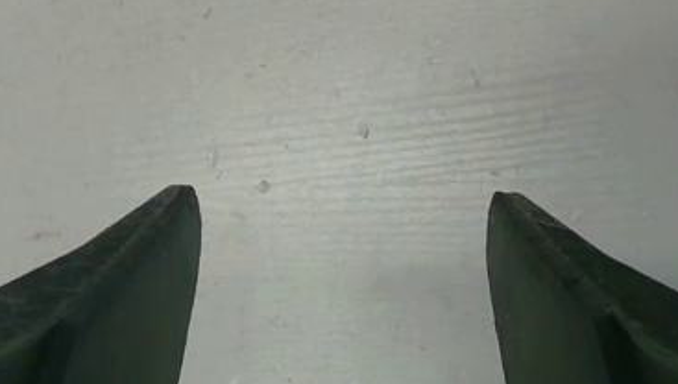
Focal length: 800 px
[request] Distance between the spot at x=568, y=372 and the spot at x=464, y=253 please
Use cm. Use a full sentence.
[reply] The spot at x=464, y=253 lies at a distance from the spot at x=568, y=372 of about 15.2 cm.
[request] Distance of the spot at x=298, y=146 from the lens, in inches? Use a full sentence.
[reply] The depth of the spot at x=298, y=146 is 10.4 in.
